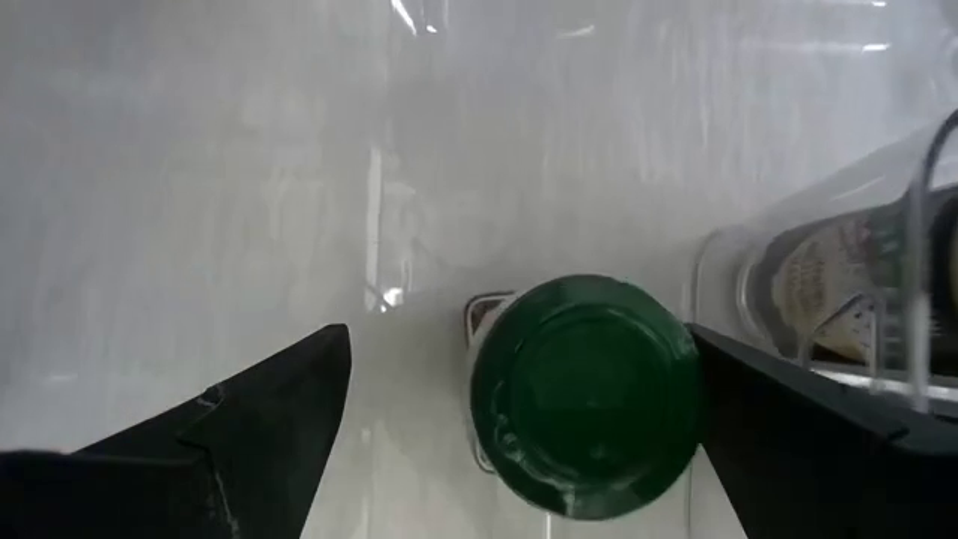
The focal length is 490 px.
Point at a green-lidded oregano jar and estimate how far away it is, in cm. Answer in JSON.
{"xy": [587, 393], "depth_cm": 8.3}
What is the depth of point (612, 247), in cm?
20.6
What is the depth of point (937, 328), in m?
0.116
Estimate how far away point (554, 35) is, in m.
0.215
